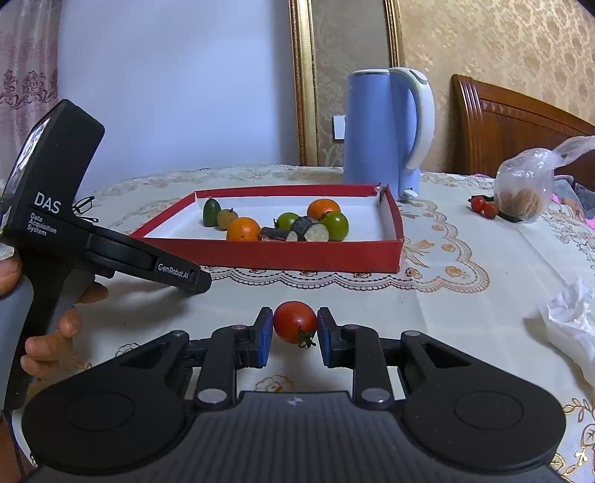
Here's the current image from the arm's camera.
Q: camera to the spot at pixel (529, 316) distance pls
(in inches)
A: 6.8 inches
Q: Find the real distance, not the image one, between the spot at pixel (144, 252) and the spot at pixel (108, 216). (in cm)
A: 49.7 centimetres
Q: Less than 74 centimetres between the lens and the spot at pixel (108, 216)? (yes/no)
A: yes
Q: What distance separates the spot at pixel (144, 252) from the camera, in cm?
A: 13.4 centimetres
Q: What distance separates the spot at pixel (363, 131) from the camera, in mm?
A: 428 millimetres
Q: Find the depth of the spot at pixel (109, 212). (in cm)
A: 53.3 centimetres
